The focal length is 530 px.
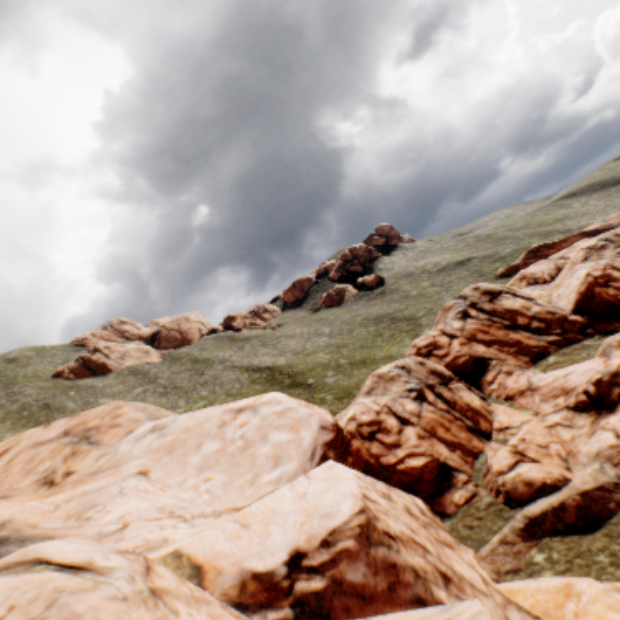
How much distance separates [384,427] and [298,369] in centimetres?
3130

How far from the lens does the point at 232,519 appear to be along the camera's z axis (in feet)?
40.4

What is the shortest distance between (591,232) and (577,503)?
189ft

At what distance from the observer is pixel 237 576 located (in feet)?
35.9

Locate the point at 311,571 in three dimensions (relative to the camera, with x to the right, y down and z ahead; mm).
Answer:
(-25, 4930, 11164)

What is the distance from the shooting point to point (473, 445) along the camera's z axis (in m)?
40.7

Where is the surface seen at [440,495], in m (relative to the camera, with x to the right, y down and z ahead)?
(8.24, 11.56, 36.95)

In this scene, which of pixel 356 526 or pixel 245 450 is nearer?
pixel 356 526

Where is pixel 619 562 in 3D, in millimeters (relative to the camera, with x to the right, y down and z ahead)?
(14248, 11437, 27718)

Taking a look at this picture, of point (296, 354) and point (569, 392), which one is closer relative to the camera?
point (569, 392)

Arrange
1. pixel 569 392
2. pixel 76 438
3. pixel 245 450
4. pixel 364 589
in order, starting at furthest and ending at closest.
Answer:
pixel 569 392 → pixel 76 438 → pixel 245 450 → pixel 364 589

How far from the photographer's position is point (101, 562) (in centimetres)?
879

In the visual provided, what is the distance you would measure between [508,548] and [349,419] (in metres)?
12.4

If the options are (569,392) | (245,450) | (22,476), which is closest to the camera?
(245,450)

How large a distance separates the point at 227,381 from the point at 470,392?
3833 cm

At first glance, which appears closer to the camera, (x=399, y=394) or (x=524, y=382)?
(x=399, y=394)

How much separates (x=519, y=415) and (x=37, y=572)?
39.7 meters

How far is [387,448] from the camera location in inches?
1522

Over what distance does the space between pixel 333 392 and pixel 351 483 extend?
156 feet

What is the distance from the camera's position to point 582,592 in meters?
18.9

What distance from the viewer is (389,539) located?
12.0 meters

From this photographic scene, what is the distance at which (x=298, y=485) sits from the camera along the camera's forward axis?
13.5 metres

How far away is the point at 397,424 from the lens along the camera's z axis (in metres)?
40.2
